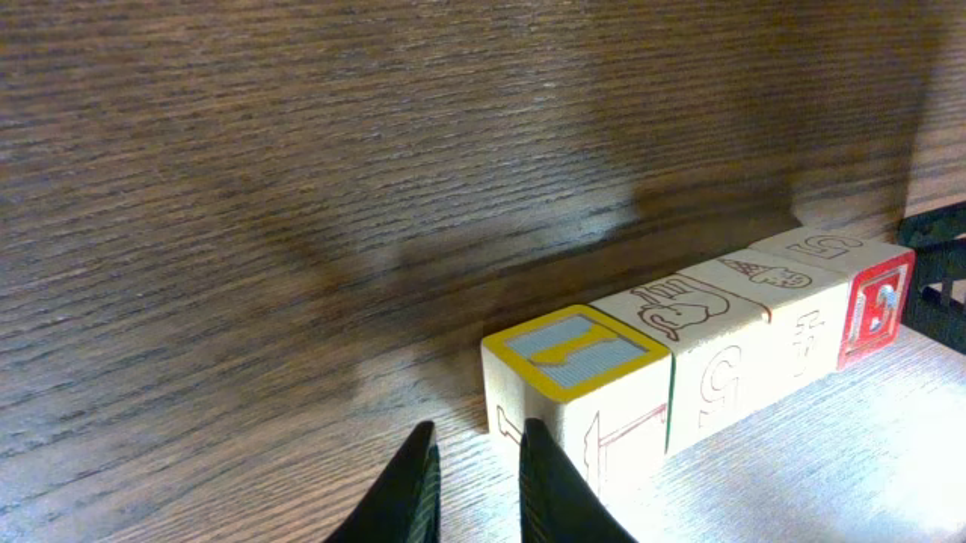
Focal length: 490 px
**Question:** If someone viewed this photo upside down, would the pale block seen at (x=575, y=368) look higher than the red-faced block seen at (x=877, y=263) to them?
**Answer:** yes

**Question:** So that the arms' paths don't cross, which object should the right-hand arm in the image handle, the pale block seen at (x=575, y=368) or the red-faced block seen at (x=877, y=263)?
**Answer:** the red-faced block

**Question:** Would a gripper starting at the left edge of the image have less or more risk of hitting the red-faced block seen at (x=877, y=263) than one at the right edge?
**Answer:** less

